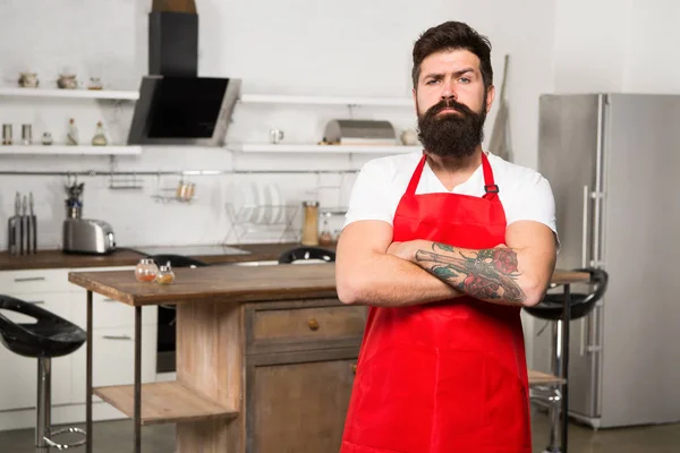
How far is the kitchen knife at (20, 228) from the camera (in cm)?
618.8
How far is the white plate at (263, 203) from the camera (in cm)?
689.5
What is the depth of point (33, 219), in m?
6.230
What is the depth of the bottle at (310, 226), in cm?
699.2
